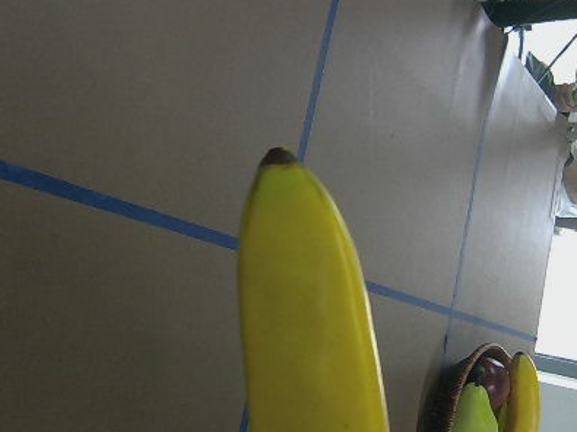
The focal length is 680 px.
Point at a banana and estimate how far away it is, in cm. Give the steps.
Position in the image: (313, 409)
Endpoints: (244, 353), (375, 348)
Span in pixels = √((375 − 244)² + (353 − 348)²) = 131 px
True span ≈ 3.3 cm
Depth = focal length × true span ÷ span in pixels = 680 × 3.3 ÷ 131 = 17.1 cm
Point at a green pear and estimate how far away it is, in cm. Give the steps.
Position in the image: (475, 431)
Endpoints: (454, 419), (496, 424)
Span in pixels = √((496 − 454)² + (424 − 419)²) = 42 px
True span ≈ 5.3 cm
Depth = focal length × true span ÷ span in pixels = 680 × 5.3 ÷ 42 = 85.8 cm
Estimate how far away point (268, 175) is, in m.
0.181
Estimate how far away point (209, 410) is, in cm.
54.0
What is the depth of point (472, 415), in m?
0.832
